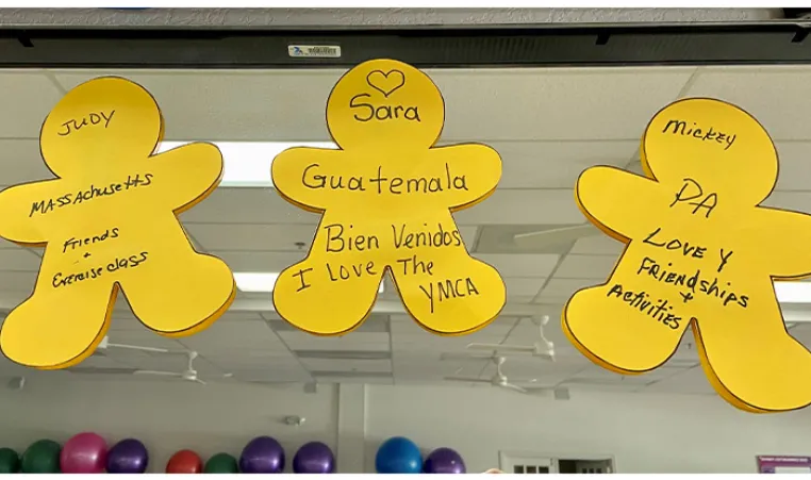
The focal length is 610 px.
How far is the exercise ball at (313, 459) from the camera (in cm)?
563.7
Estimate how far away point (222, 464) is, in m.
5.742
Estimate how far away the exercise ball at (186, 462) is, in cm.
580.1
